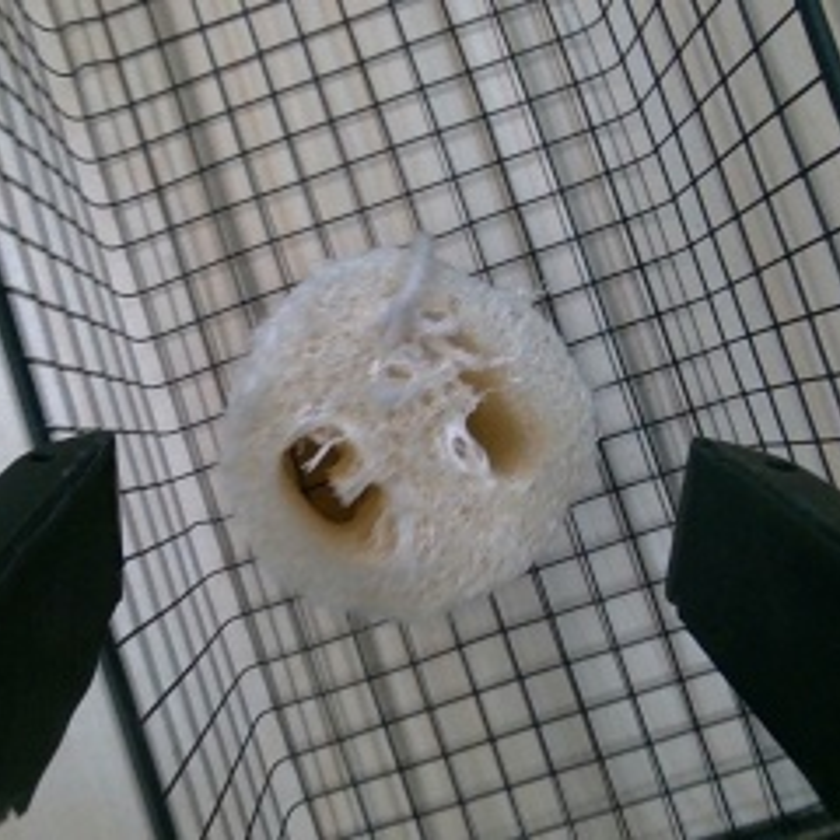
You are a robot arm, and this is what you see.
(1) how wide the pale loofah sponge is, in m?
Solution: 0.059 meters
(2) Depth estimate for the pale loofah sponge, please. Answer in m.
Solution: 0.124 meters
